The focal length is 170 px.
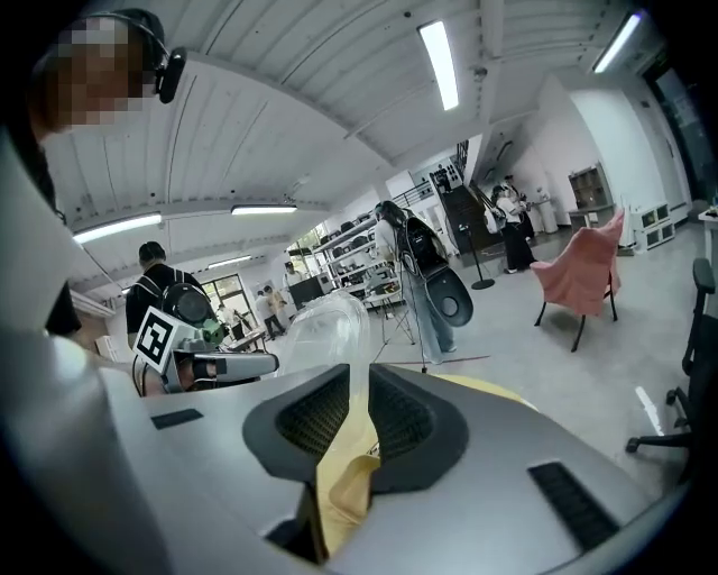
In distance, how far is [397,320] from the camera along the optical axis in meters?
2.75

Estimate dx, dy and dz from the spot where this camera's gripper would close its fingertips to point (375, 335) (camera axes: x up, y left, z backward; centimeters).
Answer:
(-76.5, -24.8, -241.5)

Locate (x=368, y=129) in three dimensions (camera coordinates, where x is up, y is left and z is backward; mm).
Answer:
(2240, -133, -2002)

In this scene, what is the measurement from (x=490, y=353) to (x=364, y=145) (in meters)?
2.96

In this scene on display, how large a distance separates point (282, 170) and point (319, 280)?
2164mm

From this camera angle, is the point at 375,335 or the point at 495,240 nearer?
the point at 375,335

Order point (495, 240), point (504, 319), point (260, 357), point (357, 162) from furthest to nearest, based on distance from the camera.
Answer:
point (495, 240) → point (357, 162) → point (504, 319) → point (260, 357)

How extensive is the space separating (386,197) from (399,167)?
67.6 centimetres

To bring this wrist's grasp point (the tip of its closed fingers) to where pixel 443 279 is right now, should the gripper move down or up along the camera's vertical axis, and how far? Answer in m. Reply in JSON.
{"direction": "up", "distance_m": 0.074}

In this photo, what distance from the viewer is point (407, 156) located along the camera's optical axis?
2.92m

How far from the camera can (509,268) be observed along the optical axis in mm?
2483

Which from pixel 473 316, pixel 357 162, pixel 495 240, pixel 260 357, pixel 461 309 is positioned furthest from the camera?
pixel 495 240

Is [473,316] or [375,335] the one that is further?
[375,335]

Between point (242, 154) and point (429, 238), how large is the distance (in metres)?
2.37

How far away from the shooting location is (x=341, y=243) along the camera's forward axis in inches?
161.77

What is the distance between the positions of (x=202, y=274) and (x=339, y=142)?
5.52 m

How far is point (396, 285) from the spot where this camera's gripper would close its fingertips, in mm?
1878

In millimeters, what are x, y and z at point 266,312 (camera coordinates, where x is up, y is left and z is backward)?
(-950, 2854, -4780)

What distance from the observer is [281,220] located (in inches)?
156.48

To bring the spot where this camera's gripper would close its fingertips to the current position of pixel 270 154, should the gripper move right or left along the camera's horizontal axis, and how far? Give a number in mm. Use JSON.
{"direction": "left", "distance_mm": 1178}

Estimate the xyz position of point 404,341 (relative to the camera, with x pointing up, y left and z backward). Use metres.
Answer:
(-0.751, -0.561, -2.014)

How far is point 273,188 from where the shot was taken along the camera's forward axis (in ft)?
8.46

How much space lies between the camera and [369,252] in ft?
13.86

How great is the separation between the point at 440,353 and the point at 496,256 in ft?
9.01

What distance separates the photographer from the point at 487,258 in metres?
2.99

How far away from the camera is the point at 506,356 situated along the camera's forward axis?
41.53 inches

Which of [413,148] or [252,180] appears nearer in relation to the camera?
[252,180]
